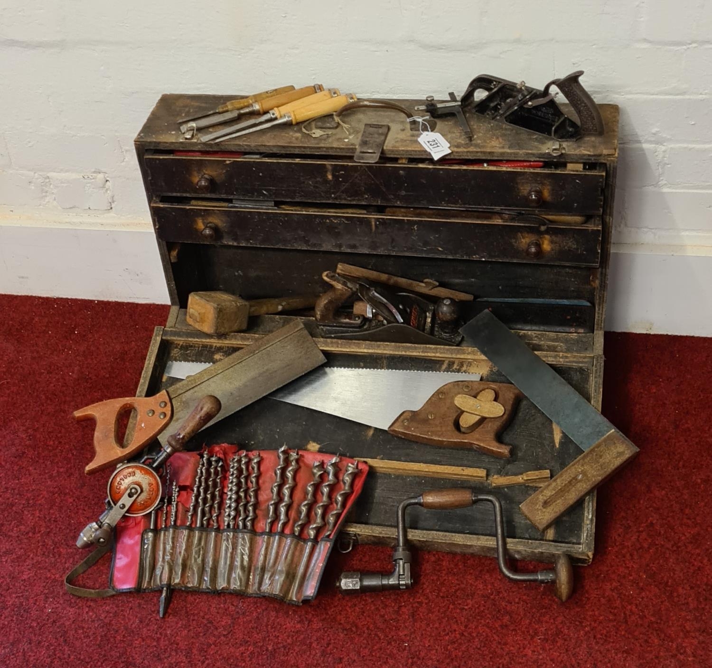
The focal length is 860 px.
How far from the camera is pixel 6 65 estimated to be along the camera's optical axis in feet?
8.05

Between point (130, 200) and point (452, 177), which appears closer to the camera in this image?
point (452, 177)

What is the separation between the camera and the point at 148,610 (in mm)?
2107

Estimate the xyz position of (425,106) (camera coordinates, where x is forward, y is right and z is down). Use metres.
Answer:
(2.22, 0.18, -0.59)

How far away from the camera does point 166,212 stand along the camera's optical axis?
90.3 inches

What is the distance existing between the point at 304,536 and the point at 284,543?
5 cm

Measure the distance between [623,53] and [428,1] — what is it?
51 centimetres

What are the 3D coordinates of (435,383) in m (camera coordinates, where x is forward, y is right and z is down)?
(2.29, 0.21, 0.13)

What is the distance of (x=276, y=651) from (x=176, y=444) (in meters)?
0.55

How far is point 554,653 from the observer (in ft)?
6.47

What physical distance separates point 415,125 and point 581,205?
1.51 feet

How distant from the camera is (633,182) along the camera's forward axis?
2379mm

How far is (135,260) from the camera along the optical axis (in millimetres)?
2834

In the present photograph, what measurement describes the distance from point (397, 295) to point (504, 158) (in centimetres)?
51

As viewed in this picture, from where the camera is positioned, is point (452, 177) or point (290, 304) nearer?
point (452, 177)

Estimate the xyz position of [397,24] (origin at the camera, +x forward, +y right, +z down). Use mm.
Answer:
(2209, 106, -796)

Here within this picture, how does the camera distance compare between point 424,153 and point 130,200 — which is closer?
point 424,153

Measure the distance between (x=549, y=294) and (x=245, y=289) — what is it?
90 cm

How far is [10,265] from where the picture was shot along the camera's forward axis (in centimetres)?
293

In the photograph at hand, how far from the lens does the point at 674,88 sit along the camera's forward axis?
7.21 ft

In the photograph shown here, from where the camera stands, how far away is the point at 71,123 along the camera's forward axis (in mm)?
2543
